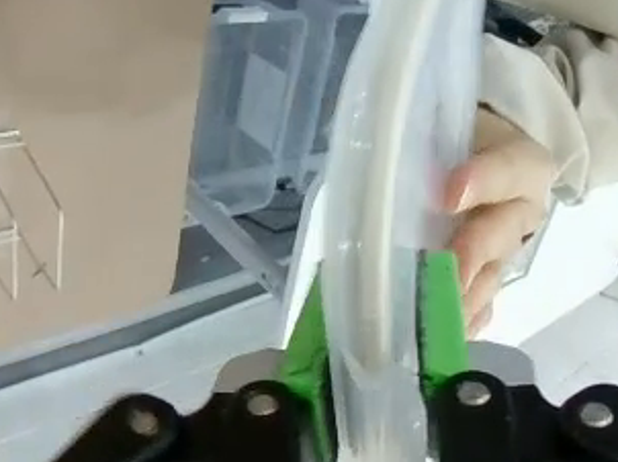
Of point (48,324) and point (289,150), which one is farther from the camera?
My answer is point (289,150).

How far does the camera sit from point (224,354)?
It's roughly 2.1 m from the lens.

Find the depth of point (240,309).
Looks like 2.3 m.

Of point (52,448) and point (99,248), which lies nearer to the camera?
Point (99,248) is nearer.

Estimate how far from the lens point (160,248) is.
0.7 m, roughly.

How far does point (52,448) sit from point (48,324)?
Around 1.2 m.

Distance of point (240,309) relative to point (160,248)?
Just about 1.6 m.

